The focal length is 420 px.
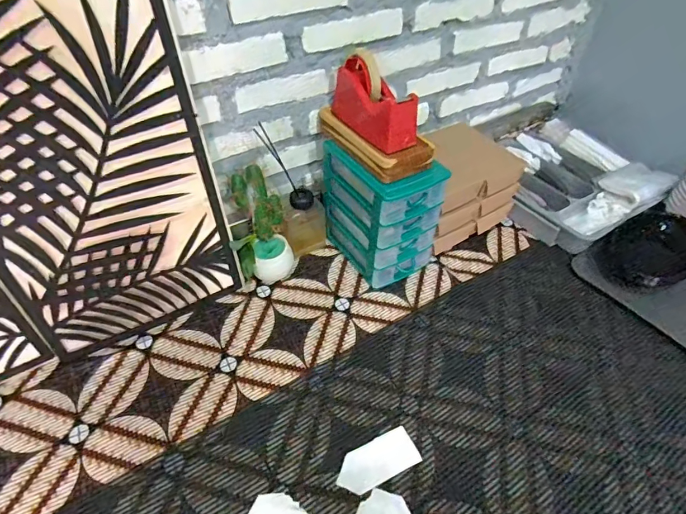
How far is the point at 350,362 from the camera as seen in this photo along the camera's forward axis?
0.659 meters

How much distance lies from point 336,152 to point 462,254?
1.059 feet

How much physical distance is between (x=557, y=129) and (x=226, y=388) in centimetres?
92.8

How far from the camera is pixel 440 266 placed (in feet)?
2.641

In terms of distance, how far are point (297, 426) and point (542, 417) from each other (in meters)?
0.351

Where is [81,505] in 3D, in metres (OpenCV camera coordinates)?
(-0.320, 0.305, 0.517)

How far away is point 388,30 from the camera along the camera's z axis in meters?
0.705

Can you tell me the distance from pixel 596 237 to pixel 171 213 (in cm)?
73.5

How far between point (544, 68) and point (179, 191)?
88.5cm

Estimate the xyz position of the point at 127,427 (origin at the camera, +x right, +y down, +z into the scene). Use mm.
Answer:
(-299, 236, 585)

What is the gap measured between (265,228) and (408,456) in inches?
16.66

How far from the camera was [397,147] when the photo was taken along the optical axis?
0.633 m

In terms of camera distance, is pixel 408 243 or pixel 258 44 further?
pixel 408 243

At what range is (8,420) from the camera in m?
0.585

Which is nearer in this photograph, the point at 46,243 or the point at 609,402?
the point at 46,243

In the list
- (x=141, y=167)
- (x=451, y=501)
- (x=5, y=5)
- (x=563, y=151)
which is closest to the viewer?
(x=5, y=5)

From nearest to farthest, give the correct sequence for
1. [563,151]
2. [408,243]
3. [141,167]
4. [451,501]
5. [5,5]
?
[5,5], [451,501], [141,167], [408,243], [563,151]

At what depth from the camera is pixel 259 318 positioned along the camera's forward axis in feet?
2.355

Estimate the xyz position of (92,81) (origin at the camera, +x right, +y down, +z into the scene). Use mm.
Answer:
(-292, -205, 493)

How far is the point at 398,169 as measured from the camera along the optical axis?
2.066 ft

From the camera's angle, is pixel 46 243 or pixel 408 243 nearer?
pixel 46 243

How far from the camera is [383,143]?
0.633 m

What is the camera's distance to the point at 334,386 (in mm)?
629
